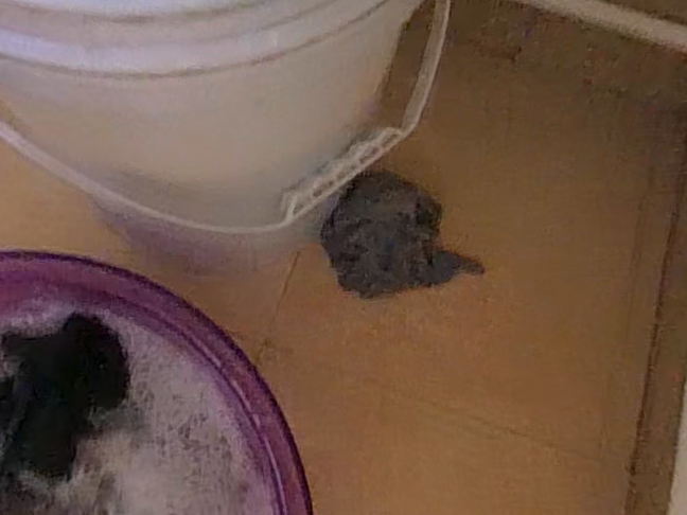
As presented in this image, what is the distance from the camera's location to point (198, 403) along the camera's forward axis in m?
0.427

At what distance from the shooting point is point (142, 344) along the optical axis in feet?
1.393

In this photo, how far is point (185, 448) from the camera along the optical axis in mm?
419

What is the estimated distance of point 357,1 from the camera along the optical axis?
0.263 meters

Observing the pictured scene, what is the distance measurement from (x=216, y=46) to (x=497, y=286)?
391mm

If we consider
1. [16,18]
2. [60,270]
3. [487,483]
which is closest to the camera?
[16,18]

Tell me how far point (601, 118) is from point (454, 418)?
1.009 feet

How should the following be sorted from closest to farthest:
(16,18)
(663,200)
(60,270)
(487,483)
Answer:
(16,18)
(60,270)
(487,483)
(663,200)

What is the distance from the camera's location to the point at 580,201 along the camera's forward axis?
1.972 ft

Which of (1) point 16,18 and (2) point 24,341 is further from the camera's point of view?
(2) point 24,341

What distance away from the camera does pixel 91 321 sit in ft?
1.425

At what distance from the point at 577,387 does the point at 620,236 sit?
151 mm

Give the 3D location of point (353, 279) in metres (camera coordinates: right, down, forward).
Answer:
(0.009, 0.019, 0.549)

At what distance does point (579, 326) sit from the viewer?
1.858 feet

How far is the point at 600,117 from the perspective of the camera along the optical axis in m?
0.587

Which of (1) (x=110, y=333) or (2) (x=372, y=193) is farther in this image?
(2) (x=372, y=193)

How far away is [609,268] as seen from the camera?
586 millimetres

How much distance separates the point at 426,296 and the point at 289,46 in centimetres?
34.1

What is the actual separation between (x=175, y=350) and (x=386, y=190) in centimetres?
21.9

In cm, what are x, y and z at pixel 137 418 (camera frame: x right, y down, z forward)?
(-13.6, 10.6, 41.7)

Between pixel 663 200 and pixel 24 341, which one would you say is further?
pixel 663 200

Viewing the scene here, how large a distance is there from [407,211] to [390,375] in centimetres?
14.1

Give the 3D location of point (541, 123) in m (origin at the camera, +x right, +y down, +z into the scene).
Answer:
(0.189, -0.128, 0.606)
